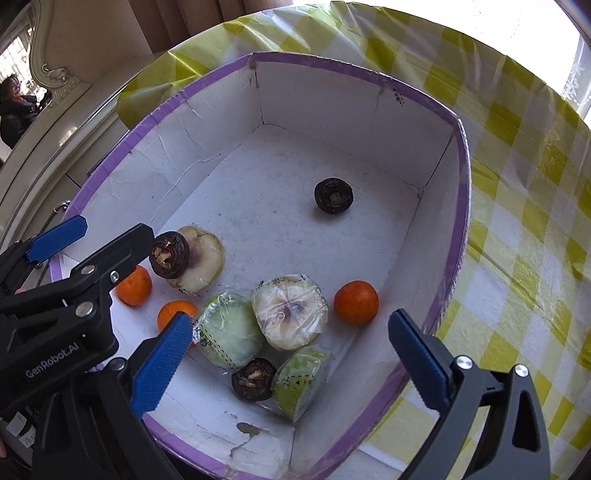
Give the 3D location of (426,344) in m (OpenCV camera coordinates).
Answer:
(0.050, 0.039, 0.074)

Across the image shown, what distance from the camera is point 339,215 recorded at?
254mm

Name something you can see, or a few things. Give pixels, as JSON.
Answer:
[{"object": "yellow-and-white checked cloth", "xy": [525, 224]}]

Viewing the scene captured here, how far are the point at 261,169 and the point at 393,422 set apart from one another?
0.32 metres

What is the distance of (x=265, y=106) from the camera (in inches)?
11.36

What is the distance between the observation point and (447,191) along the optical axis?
16.4cm

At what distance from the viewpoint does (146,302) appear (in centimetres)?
21.6

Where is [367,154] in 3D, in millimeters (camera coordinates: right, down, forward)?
(88, -105, 271)

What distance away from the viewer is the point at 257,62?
228mm

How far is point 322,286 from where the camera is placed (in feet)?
0.74

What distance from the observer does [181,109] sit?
7.88 inches

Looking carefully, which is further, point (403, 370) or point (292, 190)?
point (292, 190)

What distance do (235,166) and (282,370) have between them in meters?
0.24

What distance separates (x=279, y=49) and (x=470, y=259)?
1.155ft

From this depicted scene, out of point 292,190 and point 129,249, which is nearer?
point 129,249

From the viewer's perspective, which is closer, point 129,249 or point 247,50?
point 129,249

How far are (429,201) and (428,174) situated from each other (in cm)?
4.7

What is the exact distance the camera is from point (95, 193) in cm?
15.2
